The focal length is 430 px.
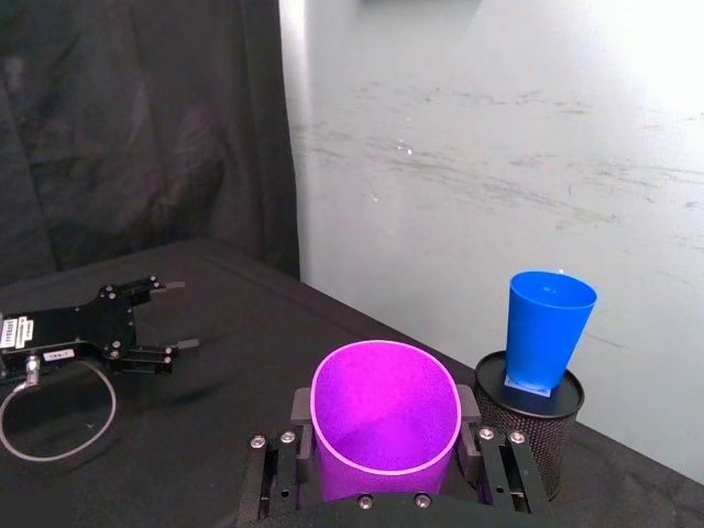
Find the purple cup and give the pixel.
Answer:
(386, 424)

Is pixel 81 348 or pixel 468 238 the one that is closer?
pixel 81 348

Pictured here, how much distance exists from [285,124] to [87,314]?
0.686m

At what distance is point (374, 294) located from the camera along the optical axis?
1028 millimetres

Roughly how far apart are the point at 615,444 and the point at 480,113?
51.2cm

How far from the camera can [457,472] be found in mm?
379

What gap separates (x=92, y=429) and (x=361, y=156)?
701 mm

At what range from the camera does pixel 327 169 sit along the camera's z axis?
3.362 feet

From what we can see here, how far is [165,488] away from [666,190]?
2.141ft

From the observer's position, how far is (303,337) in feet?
1.903

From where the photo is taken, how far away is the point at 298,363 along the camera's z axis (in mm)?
527

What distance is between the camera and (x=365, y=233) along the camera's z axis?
0.989m

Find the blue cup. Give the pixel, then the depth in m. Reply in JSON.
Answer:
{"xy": [548, 327], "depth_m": 0.315}

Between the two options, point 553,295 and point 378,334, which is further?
point 378,334

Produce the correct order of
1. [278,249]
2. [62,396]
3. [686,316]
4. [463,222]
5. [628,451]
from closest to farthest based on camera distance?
[628,451] < [62,396] < [686,316] < [463,222] < [278,249]

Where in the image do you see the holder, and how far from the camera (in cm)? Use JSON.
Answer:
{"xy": [539, 424], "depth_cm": 31.7}

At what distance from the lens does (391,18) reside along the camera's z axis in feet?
2.546

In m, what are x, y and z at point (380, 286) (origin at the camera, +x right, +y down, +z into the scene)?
(0.066, 0.051, 1.007)

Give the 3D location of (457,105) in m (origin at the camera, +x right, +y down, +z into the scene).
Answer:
(0.178, -0.270, 0.729)

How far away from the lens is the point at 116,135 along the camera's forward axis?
75.2cm
